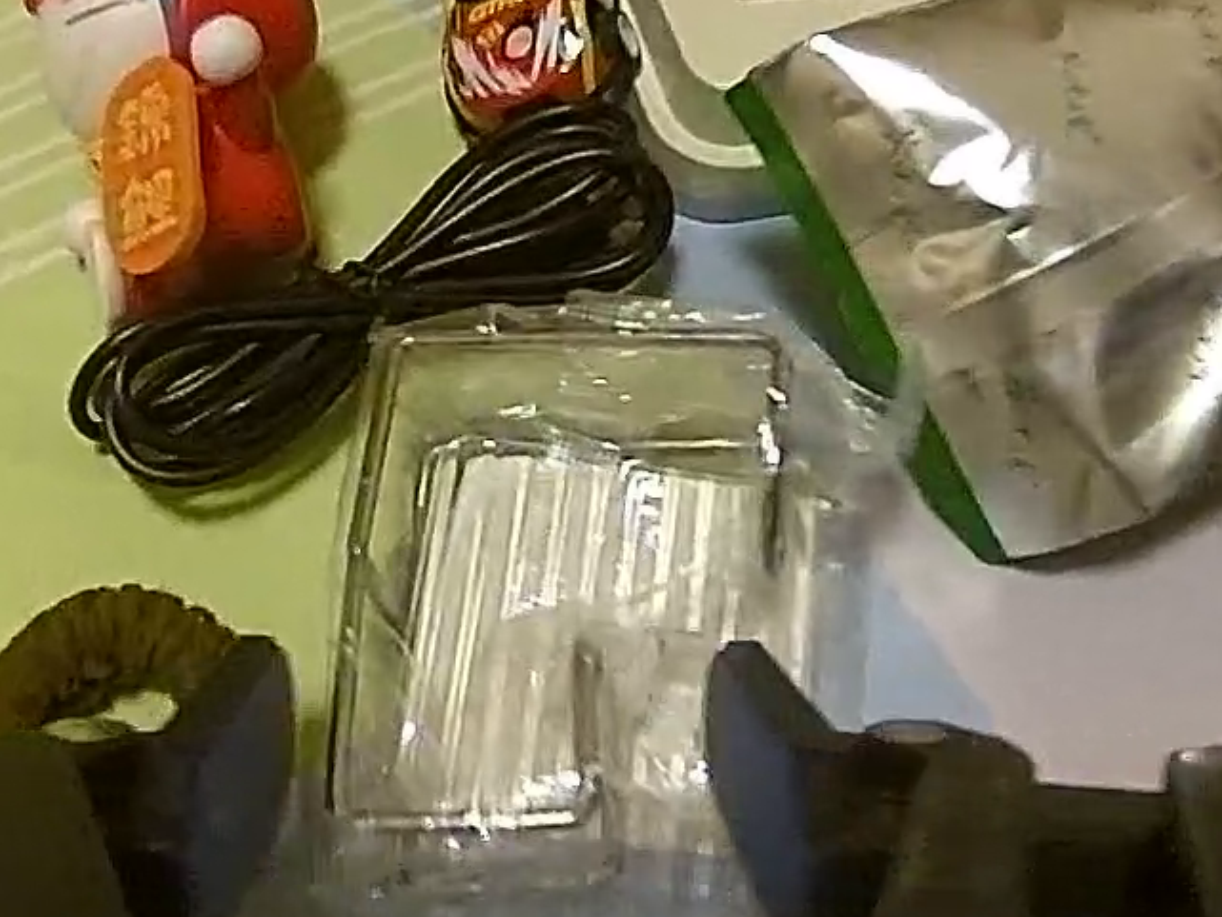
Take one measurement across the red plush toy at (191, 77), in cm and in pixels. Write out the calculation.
Actual size: about 4.1 cm
Endpoints: (54, 104), (312, 55)
Size in the image = sqrt((312 - 54)^2 + (104 - 55)^2) = 263 px
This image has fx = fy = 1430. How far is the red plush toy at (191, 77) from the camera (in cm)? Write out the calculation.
Depth = focal length * actual size / size in the image = 1430 * 4.1 / 263 = 22.3 cm
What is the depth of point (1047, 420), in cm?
19.2
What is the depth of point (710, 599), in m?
0.18
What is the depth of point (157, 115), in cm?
19.7
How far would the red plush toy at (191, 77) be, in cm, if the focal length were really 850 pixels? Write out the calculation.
Depth = focal length * actual size / size in the image = 850 * 4.1 / 263 = 13.3 cm
